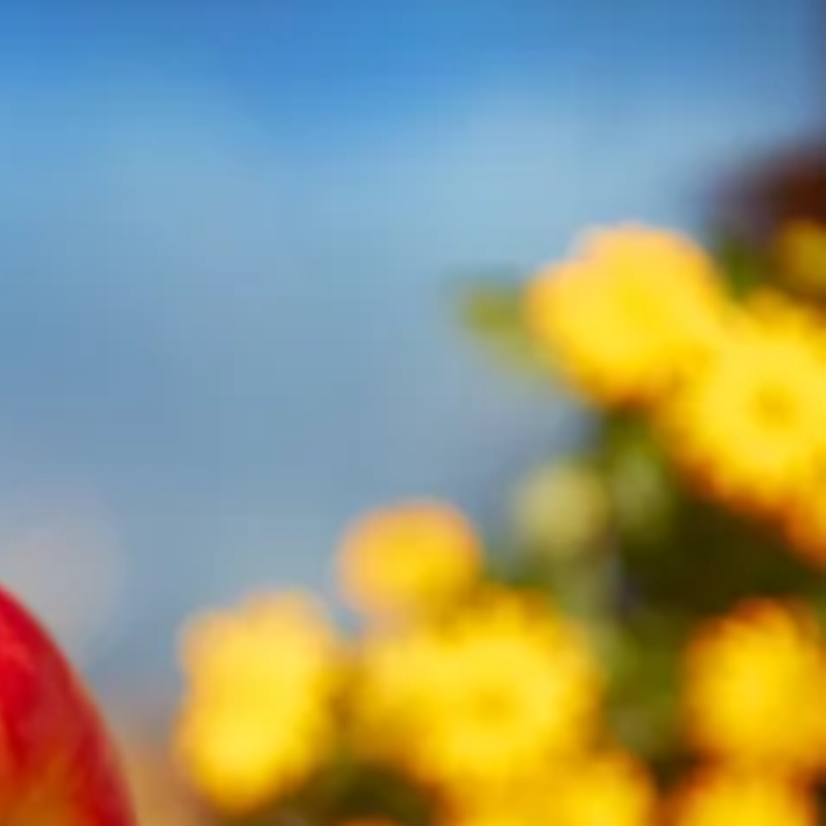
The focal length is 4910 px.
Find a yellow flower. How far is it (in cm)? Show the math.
Location: (477, 694)
Opposite edges: (355, 719), (596, 666)
Size in pixels = sqrt((596 - 355)^2 + (719 - 666)^2) = 247 px
Physical size ≈ 3.6 cm
Distance = focal length * physical size / size in pixels = 4910 * 3.6 / 247 = 71.6 cm
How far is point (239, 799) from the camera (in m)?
0.738
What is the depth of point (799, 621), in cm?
71.3
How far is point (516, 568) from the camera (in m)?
0.745
